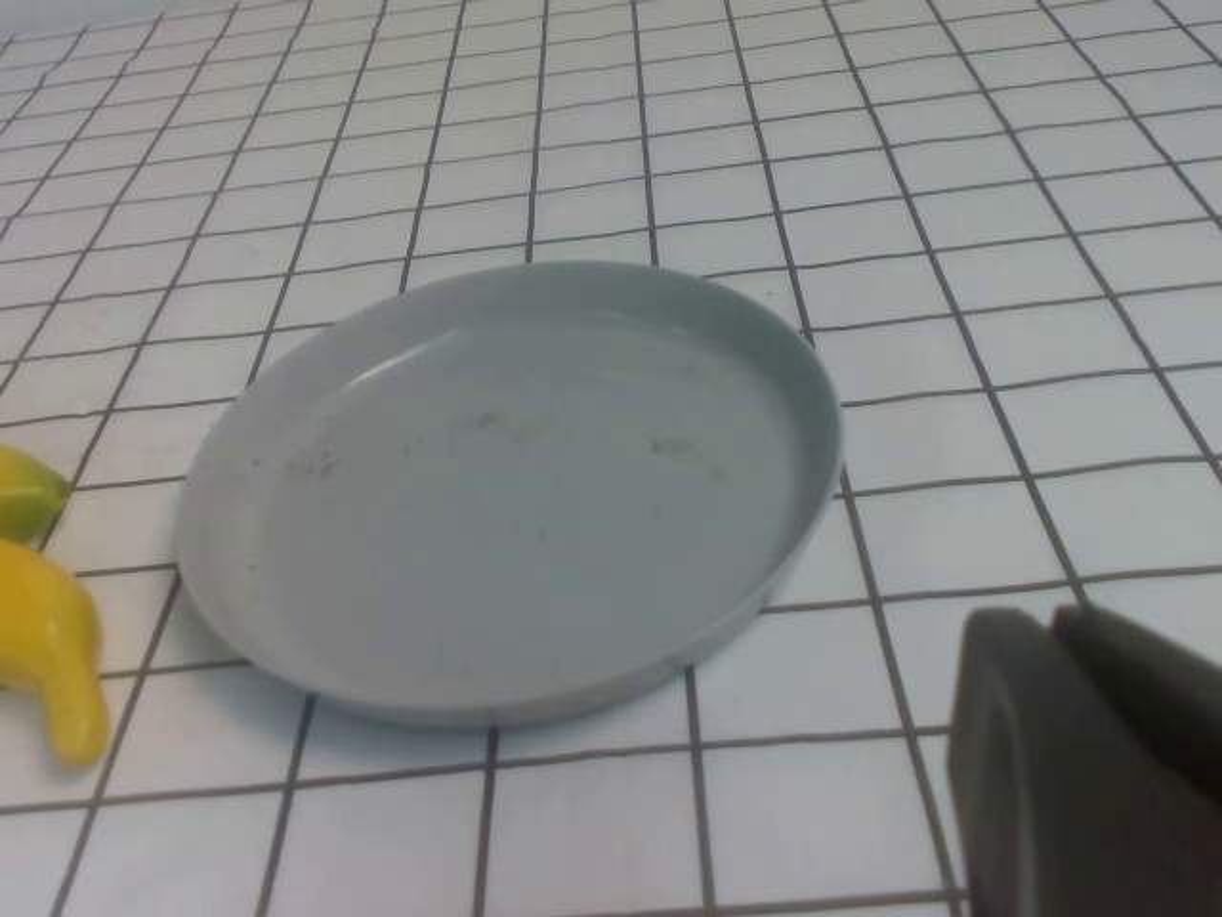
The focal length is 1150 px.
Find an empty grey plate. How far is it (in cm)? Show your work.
Location: (516, 490)
Edge pixels: (174, 540), (842, 453)
Span in pixels = √((842 - 174)² + (540 - 453)²) = 674 px
Physical span ≈ 19.7 cm
Depth = focal length × physical span / span in pixels = 1150 × 19.7 / 674 = 33.6 cm
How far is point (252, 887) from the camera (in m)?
0.279
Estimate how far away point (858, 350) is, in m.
0.409
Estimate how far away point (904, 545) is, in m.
0.334
